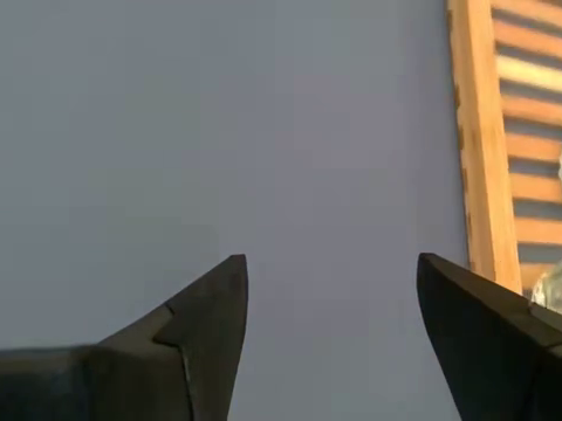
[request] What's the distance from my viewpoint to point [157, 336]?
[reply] about 6.3 centimeters
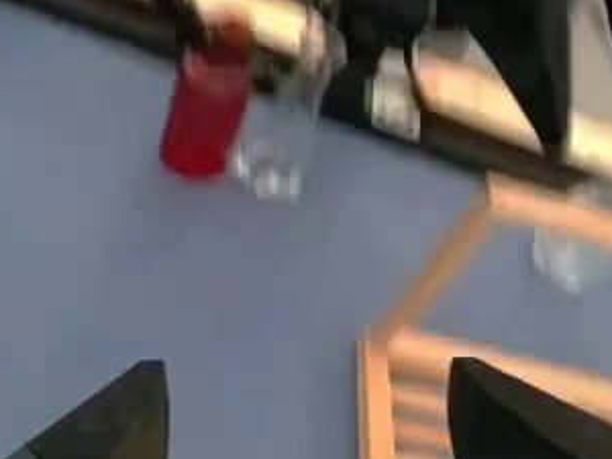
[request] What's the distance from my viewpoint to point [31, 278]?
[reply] about 41.4 centimeters
